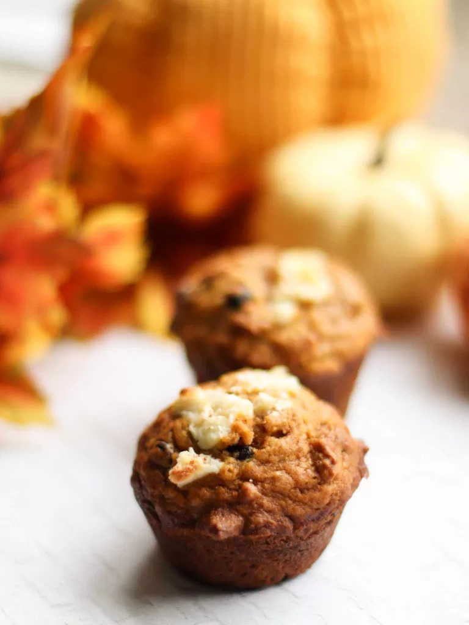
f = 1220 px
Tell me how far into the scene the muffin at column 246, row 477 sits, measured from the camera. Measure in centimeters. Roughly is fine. The muffin at column 246, row 477 sits about 36 cm away.
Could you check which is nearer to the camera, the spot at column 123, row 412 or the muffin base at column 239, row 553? The muffin base at column 239, row 553 is closer to the camera.
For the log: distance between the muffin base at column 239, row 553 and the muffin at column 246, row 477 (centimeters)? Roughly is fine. Roughly 2 cm.
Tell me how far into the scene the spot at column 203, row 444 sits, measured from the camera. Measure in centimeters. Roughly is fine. I'd say 37 cm.
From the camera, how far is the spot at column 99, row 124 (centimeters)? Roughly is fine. The camera is 52 cm from the spot at column 99, row 124.
